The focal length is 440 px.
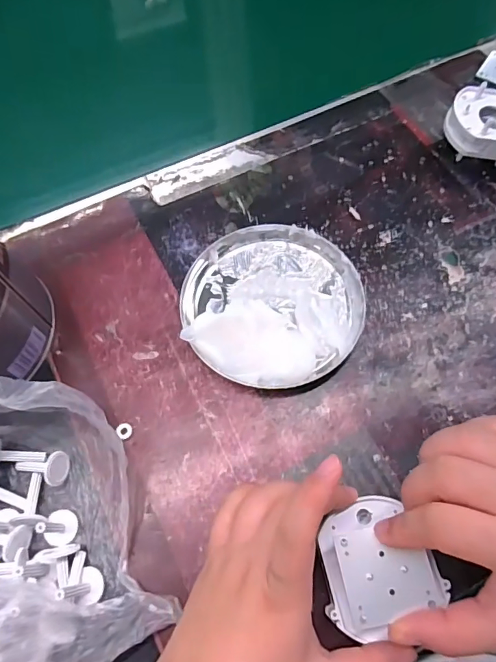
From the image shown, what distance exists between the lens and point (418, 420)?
0.29m

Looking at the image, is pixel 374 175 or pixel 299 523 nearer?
pixel 299 523

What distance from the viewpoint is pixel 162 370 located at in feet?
1.02

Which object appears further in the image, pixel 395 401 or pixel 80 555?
pixel 395 401

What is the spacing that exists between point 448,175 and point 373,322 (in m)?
0.16

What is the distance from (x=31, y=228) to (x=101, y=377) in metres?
0.15

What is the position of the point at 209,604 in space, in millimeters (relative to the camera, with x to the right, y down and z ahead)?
(-18, 133, 211)

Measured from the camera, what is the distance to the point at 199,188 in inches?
15.01

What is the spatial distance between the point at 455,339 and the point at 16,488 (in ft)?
1.01

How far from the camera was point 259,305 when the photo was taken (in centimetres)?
31.2

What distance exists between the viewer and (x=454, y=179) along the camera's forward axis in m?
0.38

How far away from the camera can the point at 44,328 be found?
315mm

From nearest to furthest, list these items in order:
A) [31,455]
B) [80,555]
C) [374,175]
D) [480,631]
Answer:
[480,631]
[80,555]
[31,455]
[374,175]

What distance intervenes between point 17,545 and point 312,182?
1.097 ft

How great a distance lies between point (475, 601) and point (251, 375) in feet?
0.56

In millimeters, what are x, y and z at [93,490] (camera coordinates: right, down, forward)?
(-97, 100, 276)

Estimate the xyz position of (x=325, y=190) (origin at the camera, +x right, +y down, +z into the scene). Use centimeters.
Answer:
(6.4, -11.6, 37.4)

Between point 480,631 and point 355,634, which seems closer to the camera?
point 480,631

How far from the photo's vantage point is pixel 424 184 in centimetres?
37.4

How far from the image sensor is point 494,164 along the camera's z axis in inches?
14.98

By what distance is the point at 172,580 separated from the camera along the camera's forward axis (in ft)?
0.83

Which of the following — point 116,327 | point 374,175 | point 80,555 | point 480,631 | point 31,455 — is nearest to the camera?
point 480,631

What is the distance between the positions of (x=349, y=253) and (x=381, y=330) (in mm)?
68
